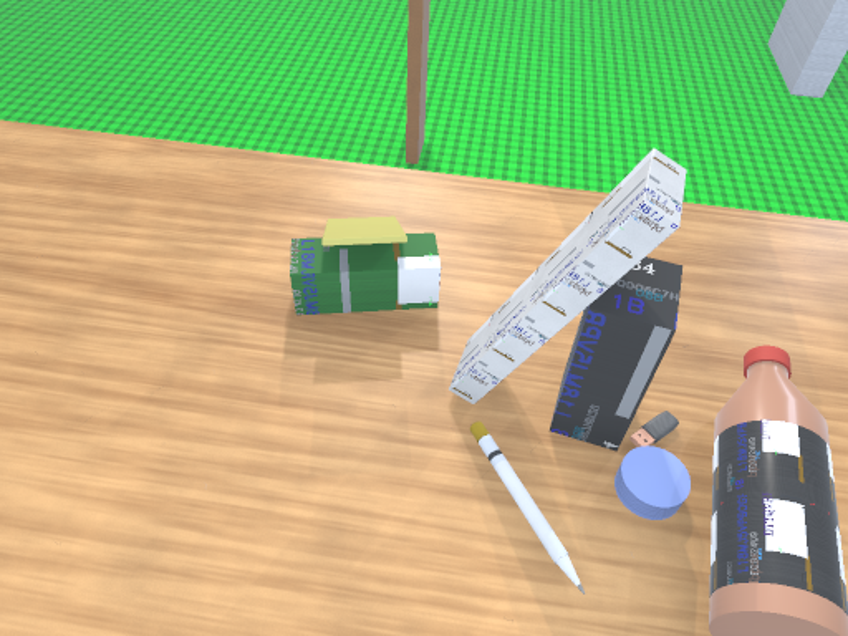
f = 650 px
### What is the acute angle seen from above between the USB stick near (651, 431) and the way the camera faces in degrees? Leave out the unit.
52

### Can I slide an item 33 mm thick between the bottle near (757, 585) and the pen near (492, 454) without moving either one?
yep

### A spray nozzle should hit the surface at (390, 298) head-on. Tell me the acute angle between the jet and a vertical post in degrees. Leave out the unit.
90

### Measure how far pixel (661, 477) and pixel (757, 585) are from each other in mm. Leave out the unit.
94

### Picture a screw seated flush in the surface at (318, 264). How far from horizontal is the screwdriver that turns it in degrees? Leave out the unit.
89

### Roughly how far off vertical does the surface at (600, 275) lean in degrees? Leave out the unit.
0

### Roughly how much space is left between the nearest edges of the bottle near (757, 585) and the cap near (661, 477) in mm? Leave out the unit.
13

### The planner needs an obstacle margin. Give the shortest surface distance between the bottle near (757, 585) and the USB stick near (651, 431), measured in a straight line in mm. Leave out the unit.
24

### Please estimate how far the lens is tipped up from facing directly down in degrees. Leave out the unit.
42

